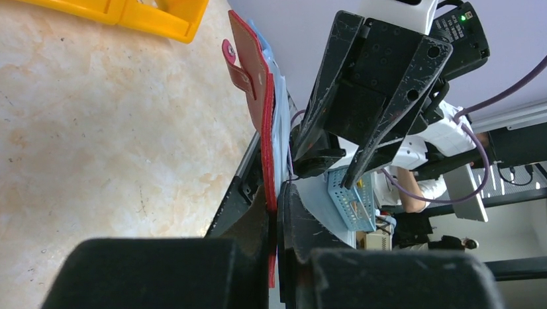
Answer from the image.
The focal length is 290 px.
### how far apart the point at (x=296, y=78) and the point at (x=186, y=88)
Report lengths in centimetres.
40.5 centimetres.

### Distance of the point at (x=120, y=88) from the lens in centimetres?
32.0 centimetres.

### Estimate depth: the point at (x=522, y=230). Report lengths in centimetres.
356.6 centimetres.

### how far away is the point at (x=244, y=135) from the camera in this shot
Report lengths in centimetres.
53.2 centimetres.

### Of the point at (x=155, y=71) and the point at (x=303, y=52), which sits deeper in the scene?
The point at (x=303, y=52).

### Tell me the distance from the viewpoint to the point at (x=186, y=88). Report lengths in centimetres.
42.0 centimetres.

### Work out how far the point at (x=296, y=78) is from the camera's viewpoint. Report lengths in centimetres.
76.3 centimetres.

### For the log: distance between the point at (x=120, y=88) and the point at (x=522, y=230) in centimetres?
479.8 centimetres.

